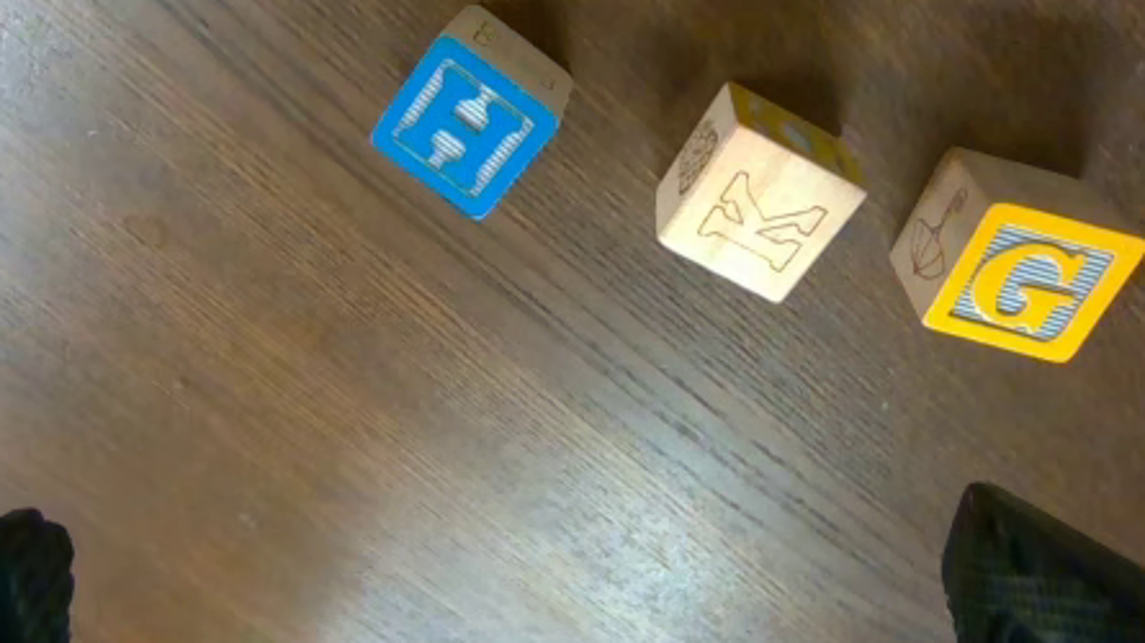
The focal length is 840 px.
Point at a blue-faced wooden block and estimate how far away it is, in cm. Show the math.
Location: (472, 117)
Endpoints: (424, 181), (528, 43)
Apparent size = √((528 - 424)² + (181 - 43)²) = 173 px
Actual size ≈ 3.8 cm
Distance from the camera = focal length × actual size / apparent size = 840 × 3.8 / 173 = 18.5 cm
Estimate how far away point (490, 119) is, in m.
0.168
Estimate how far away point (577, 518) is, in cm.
25.7
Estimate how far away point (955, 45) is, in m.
0.175
